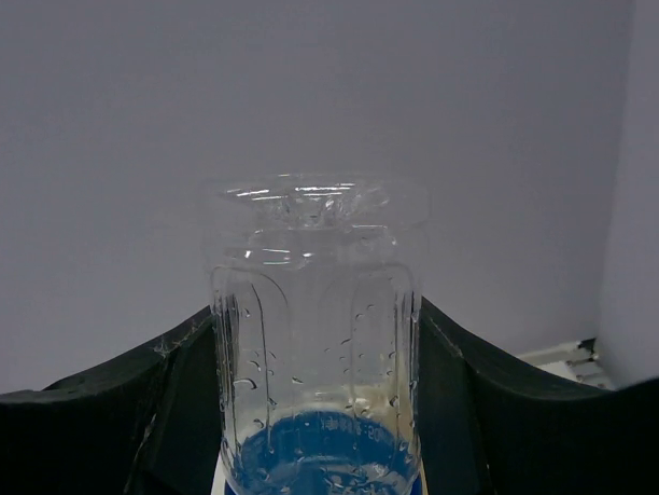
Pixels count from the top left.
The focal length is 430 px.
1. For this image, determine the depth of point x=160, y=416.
approx. 0.086 m
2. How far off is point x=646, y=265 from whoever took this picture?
approx. 0.506 m
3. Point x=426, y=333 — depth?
approx. 0.115 m
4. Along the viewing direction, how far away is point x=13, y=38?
approx. 0.408 m
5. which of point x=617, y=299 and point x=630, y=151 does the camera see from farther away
point x=617, y=299
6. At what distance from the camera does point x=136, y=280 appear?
approx. 0.557 m
